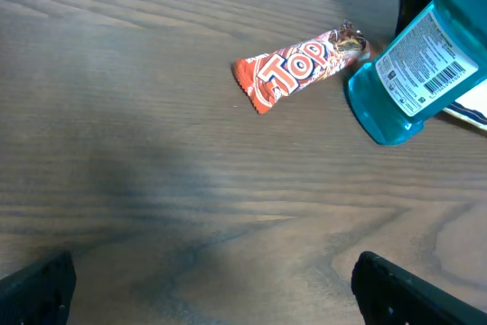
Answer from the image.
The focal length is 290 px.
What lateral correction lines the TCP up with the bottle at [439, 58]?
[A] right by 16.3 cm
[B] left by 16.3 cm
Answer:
A
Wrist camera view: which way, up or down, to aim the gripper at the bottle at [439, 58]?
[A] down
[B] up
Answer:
B
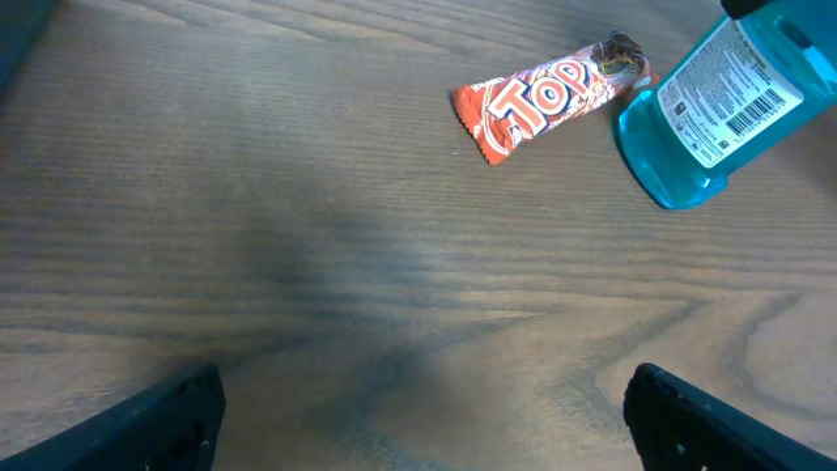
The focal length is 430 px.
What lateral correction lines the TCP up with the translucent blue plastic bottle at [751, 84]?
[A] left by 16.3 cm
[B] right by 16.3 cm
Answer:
B
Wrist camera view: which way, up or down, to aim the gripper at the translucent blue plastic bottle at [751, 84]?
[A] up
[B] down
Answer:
A
